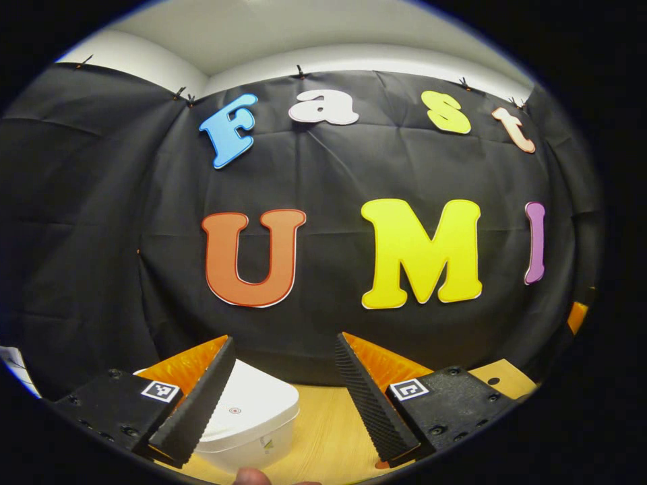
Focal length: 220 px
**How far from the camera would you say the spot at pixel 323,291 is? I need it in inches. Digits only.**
19.5

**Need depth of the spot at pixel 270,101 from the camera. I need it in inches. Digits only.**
23.7

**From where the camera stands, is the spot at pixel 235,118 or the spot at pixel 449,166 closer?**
spot at pixel 449,166

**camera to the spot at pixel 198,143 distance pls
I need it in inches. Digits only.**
24.0

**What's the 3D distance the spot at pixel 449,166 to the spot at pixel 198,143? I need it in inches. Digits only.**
32.7

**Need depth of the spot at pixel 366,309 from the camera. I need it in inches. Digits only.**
18.6

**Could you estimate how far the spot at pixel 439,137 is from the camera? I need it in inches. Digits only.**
20.8

